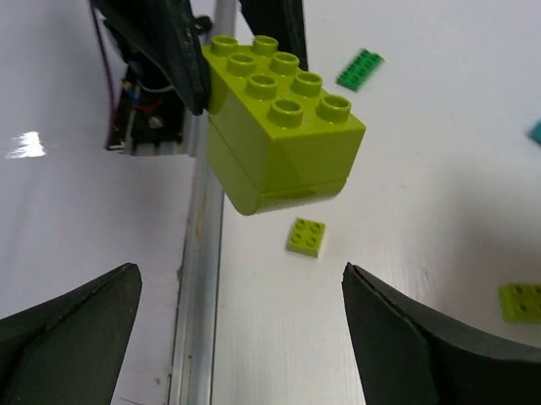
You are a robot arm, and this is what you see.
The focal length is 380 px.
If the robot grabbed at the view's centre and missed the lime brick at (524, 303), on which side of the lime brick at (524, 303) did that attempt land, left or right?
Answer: left
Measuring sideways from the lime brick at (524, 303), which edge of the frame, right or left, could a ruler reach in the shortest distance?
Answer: right
